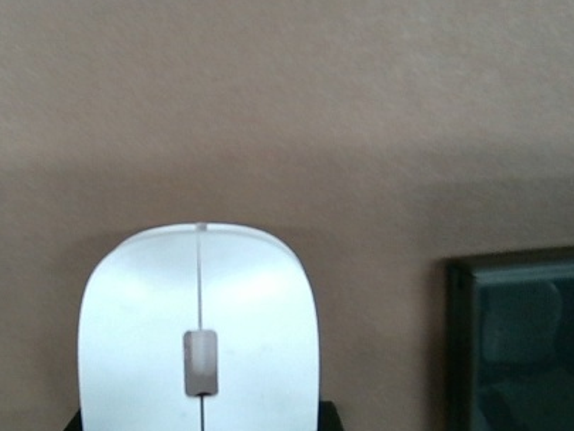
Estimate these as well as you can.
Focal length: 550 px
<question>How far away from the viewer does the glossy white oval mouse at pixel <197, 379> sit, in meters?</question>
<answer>Somewhere near 0.118 m.</answer>
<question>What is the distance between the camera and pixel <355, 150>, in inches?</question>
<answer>Estimated at 5.6 in.</answer>
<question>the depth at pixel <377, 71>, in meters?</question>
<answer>I'd estimate 0.140 m.</answer>
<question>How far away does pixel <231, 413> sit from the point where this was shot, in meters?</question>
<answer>Depth: 0.120 m.</answer>
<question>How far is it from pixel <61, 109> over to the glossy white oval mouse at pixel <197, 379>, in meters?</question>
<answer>approx 0.072 m</answer>
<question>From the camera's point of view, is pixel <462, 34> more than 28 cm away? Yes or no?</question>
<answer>No.</answer>
